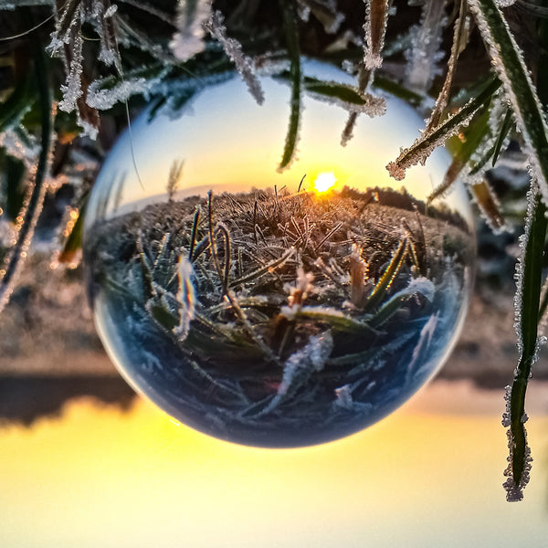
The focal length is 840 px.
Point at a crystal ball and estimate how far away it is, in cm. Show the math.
Pixel: (276, 261)
Opposite edges: (87, 209), (465, 310)
Apparent span = sqrt((465 - 87)^2 + (310 - 209)^2) = 391 px
Physical span: about 8.0 cm
Distance from the camera = focal length * physical span / apparent span = 840 * 8.0 / 391 = 17.2 cm
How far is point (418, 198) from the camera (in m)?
0.17
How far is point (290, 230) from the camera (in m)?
0.16
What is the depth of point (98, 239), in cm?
18.7
